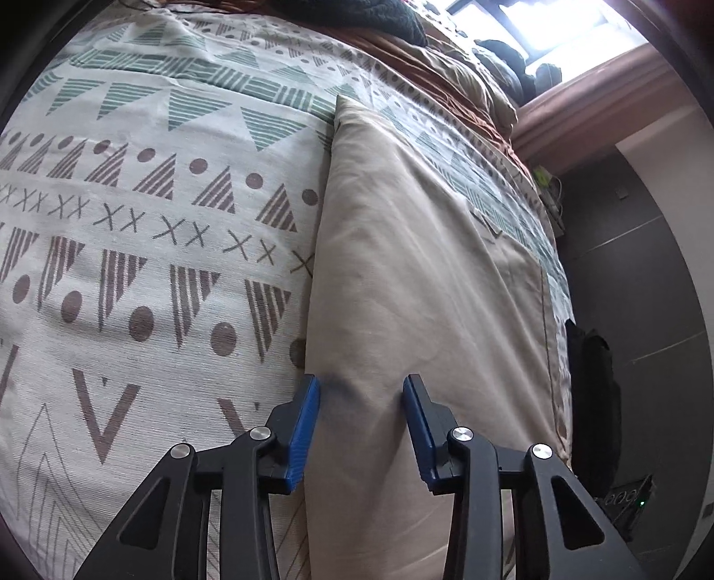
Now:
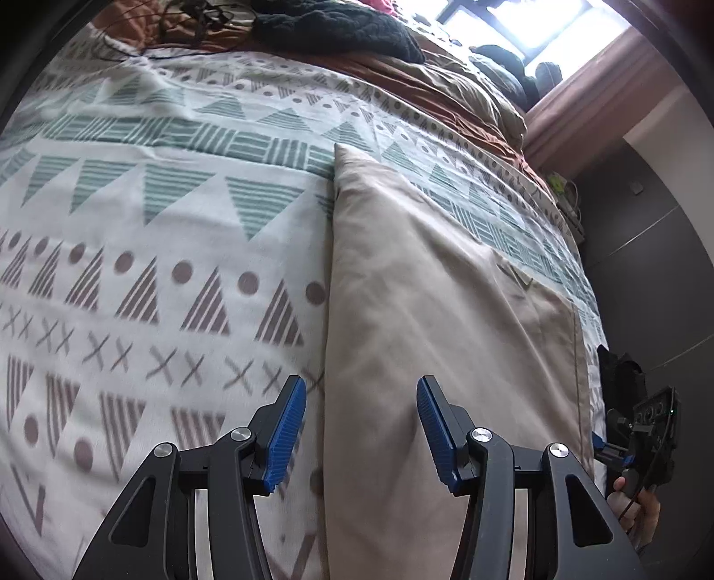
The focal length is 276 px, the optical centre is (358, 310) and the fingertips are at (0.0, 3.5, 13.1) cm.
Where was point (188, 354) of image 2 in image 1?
[194, 223]
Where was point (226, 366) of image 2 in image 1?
[228, 235]
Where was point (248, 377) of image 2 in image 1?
[246, 246]
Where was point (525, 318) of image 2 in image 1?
[494, 258]
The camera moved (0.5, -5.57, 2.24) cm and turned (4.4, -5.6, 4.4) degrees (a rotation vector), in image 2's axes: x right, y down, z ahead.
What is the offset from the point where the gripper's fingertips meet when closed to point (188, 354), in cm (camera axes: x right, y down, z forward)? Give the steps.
Match in image 1: (194, 223)
Lens distortion: too large to triangulate
Estimated depth: about 12.3 cm
Right of the camera: about -8.9 cm
Down from the camera: about 2.3 cm
Offset = (right, down, depth) - fingertips = (-8.9, 2.3, 12.3) - (0.0, 3.5, 13.1) = (-8.9, -1.2, -0.8) cm
Between the fingers? no
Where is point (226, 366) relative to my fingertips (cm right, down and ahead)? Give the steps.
Match in image 1: (228, 235)
Lens distortion: too large to triangulate
Estimated depth: about 13.1 cm
Right of the camera: about -7.0 cm
Down from the camera: about 2.9 cm
Offset = (right, down, depth) - fingertips = (-7.0, 2.9, 13.1) - (0.0, 3.5, 13.1) = (-7.0, -0.6, 0.0) cm
Between the fingers? no
